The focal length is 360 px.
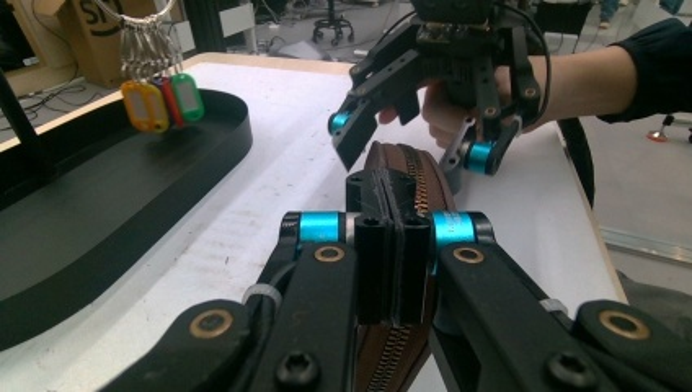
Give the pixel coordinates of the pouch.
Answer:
(412, 170)

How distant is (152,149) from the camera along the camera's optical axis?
0.332 metres

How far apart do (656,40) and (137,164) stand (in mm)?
447

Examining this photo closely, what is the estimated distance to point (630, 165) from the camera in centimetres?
152.6

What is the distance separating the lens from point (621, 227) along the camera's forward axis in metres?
1.218

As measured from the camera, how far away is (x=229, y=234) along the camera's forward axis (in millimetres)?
244

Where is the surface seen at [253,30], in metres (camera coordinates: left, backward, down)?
(0.636, -2.427, -1.141)

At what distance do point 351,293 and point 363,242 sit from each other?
0.021 meters

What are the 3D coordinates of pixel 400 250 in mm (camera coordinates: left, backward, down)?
(-12, -81, 12)

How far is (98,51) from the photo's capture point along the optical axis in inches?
79.06

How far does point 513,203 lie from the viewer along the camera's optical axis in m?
0.271

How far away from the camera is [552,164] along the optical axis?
314 mm

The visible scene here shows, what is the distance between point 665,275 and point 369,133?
1283mm

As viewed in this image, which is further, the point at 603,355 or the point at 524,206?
the point at 524,206

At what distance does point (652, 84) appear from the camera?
28.5 centimetres

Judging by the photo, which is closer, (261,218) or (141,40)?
(261,218)

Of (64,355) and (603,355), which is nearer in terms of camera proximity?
(603,355)

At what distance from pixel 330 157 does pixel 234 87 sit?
0.724 ft
